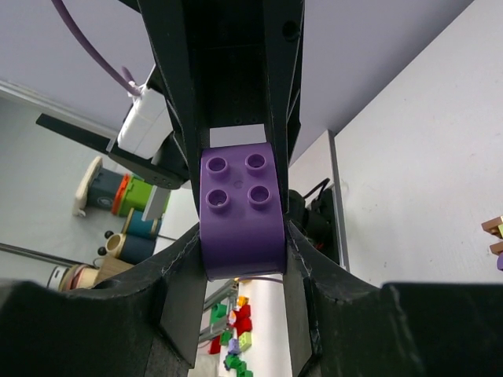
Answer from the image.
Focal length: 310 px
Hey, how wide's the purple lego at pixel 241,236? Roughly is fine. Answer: 32 millimetres.
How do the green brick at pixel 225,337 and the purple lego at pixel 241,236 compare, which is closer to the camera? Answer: The purple lego.
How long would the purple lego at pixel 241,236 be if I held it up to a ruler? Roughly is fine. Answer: 55 millimetres.
